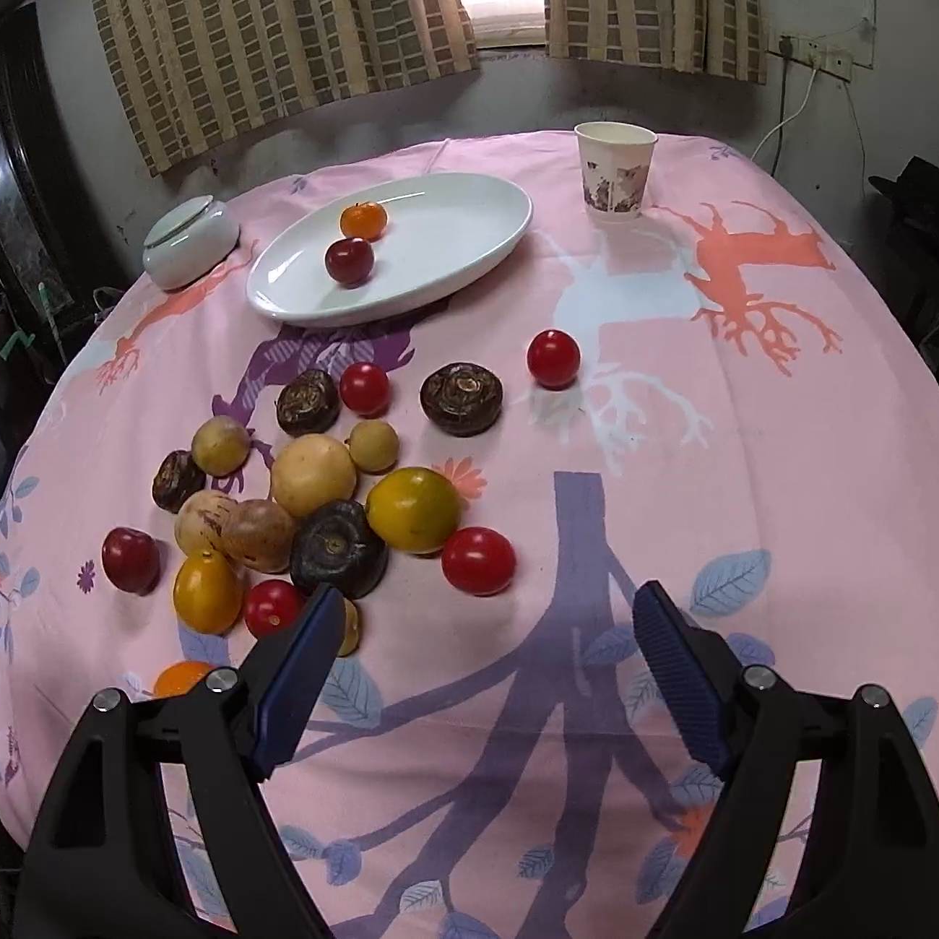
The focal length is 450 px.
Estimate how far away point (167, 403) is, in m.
0.301
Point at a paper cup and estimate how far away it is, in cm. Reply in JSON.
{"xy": [615, 169], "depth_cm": 29.8}
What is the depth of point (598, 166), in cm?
30.3
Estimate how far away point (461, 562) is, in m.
0.181
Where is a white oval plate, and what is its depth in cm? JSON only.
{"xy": [417, 254], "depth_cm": 34.4}
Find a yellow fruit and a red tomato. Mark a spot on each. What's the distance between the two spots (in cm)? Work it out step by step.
Yellow fruit: pixel (414, 510), depth ~ 18.2 cm
Red tomato: pixel (477, 560), depth ~ 17.9 cm
Offset across the image ~ 3.3 cm
Depth offset = 18.2 - 17.9 = 0.3 cm
Total distance = sqrt(offset across the image**2 + depth offset**2) = sqrt(3.3**2 + 0.3**2) = 3.3 cm
